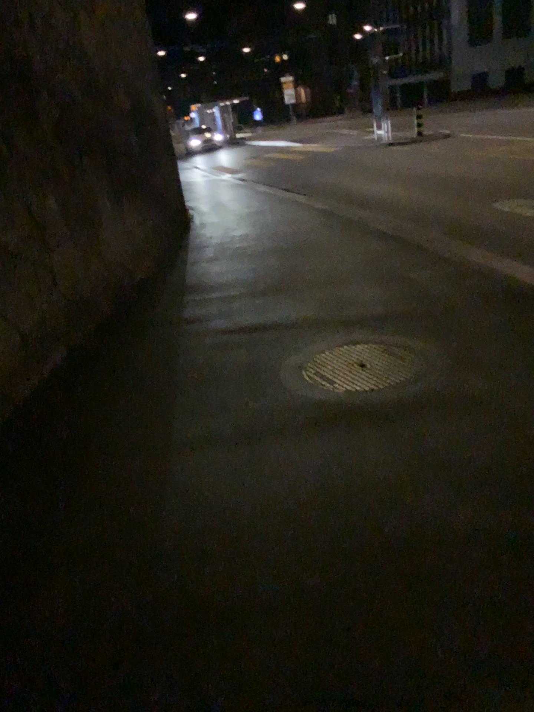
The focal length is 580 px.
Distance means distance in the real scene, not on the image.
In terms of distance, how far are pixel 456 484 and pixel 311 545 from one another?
0.66 m

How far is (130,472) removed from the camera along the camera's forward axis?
2.67 metres

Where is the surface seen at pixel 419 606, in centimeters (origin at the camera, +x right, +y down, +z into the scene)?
(47, 79, 177)

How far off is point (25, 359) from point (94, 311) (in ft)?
3.80

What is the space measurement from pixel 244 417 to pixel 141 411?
0.62 metres

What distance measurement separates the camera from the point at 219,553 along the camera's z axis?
82.7 inches

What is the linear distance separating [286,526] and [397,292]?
2.96 metres

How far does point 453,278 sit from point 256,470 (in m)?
3.10

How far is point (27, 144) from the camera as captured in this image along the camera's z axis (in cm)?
400

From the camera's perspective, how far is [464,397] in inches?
118

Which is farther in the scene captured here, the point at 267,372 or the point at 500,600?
the point at 267,372

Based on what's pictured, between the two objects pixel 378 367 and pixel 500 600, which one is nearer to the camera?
pixel 500 600

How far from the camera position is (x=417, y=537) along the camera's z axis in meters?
2.05

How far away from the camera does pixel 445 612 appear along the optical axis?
5.73ft

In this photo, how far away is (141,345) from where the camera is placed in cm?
425

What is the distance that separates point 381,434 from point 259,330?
1701 millimetres

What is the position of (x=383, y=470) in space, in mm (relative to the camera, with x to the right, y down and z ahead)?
(499, 515, 2465)

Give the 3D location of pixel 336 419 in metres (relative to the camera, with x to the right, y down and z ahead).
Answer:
(0.36, 0.36, 2.93)

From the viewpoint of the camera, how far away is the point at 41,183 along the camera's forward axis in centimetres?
417

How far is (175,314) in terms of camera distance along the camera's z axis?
484 centimetres
